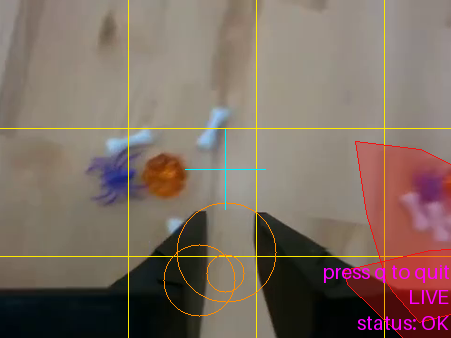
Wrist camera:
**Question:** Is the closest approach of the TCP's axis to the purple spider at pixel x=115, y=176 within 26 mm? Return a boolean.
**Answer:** false

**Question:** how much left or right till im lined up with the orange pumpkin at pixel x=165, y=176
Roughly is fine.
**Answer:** 31 mm left

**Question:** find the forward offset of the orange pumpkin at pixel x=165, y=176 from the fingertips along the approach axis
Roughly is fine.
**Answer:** roughly 56 mm

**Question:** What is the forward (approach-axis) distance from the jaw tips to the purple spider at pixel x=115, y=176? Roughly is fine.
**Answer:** roughly 55 mm

